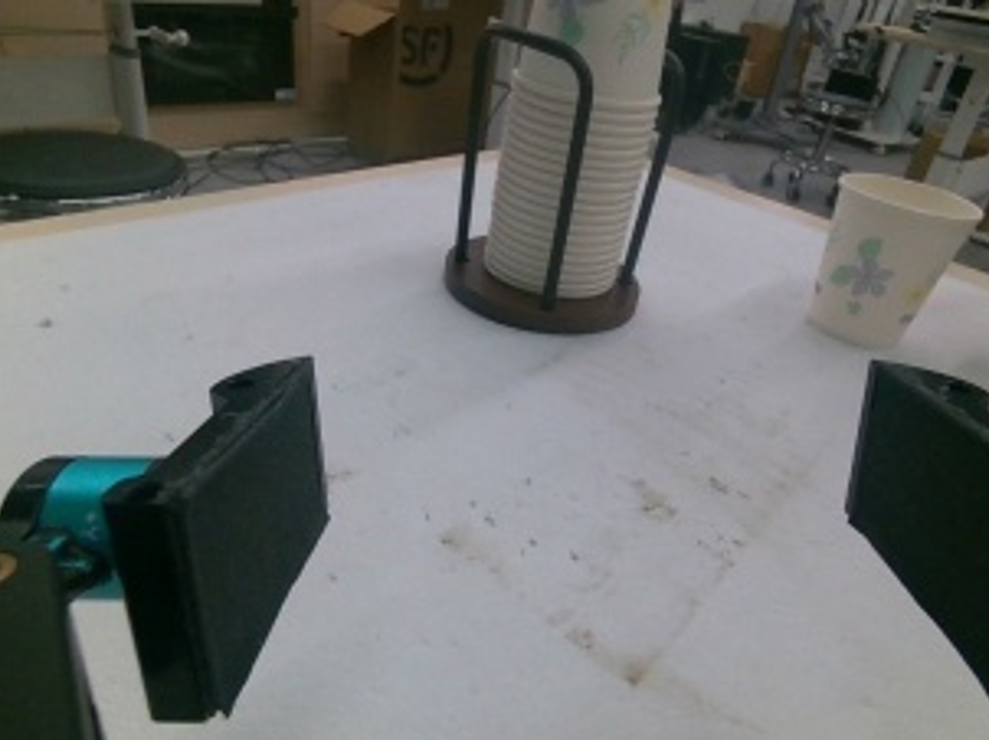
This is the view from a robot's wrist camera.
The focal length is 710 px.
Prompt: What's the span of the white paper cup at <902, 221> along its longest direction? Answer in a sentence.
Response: In real life, the white paper cup at <902, 221> is about 95 millimeters long.

